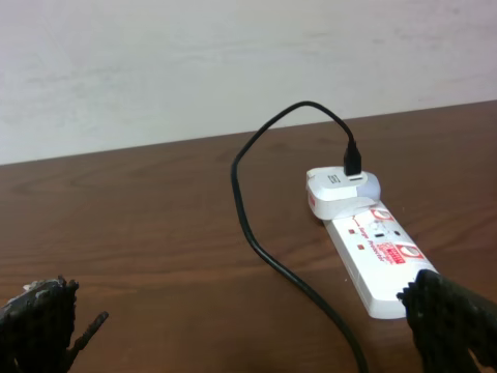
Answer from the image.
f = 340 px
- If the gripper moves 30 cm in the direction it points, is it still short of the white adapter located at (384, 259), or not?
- No.
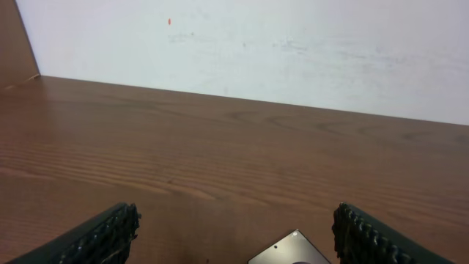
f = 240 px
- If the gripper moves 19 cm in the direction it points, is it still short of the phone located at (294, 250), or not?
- No.
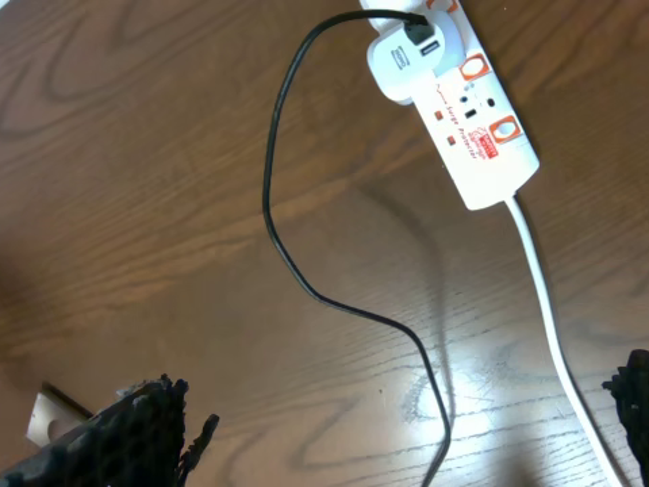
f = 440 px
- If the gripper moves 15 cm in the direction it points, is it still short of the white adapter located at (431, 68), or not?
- Yes.
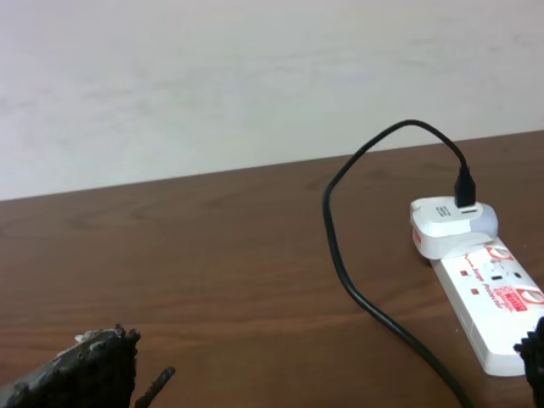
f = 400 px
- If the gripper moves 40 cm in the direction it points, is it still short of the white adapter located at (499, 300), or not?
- No.
